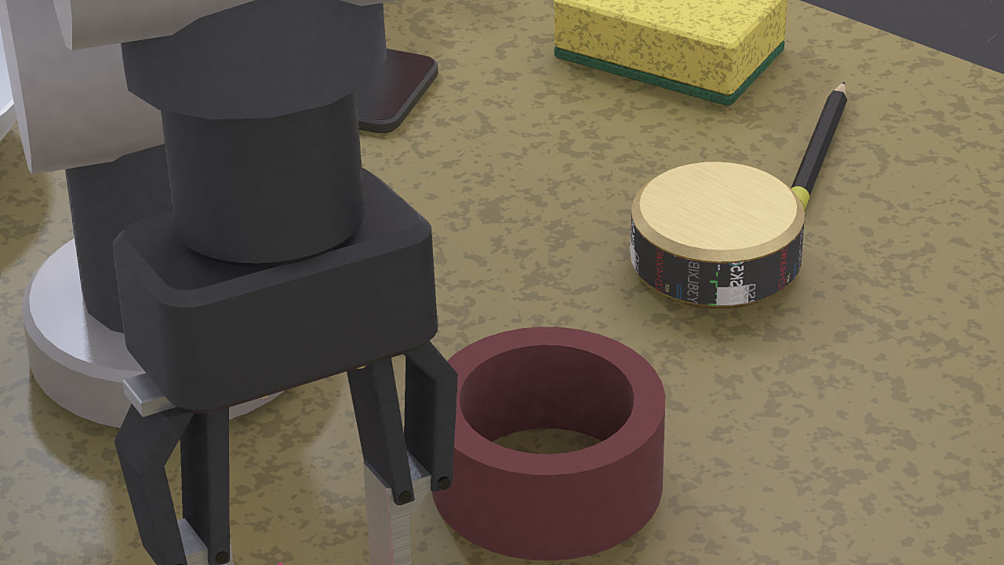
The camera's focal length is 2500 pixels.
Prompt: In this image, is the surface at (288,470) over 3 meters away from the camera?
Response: No.

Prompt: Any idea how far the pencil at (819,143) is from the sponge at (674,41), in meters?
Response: 0.10 meters.

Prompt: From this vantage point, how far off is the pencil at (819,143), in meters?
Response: 1.32 meters.

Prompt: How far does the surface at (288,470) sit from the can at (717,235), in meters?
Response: 0.24 meters.

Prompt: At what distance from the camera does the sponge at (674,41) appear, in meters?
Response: 1.36 meters.

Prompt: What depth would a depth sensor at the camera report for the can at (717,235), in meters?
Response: 1.21 meters.

